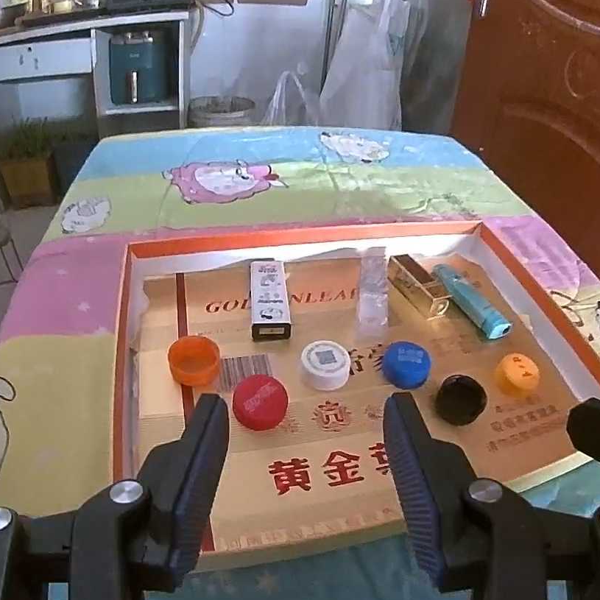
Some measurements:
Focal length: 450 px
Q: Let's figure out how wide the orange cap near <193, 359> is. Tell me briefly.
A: Best guess: 0.030 m.
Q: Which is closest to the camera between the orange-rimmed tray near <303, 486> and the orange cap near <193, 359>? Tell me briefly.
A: The orange-rimmed tray is closer.
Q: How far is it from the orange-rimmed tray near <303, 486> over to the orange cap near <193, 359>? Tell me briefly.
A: The distance is about 0.095 m.
